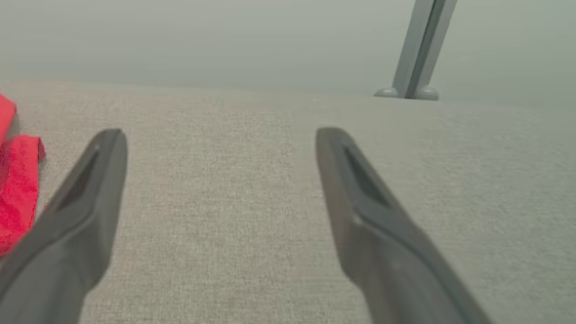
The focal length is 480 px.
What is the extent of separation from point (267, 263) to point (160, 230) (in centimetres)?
6.7

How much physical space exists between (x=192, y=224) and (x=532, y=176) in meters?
0.273

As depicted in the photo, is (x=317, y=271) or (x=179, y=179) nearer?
(x=317, y=271)

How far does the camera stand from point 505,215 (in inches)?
13.82

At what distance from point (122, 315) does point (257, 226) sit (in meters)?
0.097

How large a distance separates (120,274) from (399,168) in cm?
22.1

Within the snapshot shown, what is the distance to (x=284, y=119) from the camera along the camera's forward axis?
42.6cm

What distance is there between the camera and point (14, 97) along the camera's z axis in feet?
1.328

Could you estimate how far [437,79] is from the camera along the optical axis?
83.6 cm

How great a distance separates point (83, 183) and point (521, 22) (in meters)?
0.847

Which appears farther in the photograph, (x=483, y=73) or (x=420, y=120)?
(x=483, y=73)

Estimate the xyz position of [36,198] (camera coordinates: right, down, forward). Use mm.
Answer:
(-158, 24, 290)

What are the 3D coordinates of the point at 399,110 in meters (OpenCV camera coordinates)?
(0.107, -0.051, 0.477)

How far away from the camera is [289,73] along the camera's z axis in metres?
0.778

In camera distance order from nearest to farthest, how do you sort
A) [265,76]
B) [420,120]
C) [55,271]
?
[55,271]
[420,120]
[265,76]

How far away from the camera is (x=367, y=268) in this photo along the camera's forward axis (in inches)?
3.29

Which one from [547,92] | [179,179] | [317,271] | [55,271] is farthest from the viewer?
[547,92]

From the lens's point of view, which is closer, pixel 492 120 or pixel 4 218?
pixel 4 218

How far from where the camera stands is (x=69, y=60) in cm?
71.0

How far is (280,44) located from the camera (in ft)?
2.445

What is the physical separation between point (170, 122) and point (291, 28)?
0.395m

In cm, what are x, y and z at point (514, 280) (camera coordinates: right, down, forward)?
(13.0, 6.8, 30.2)

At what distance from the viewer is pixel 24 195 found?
28.8cm
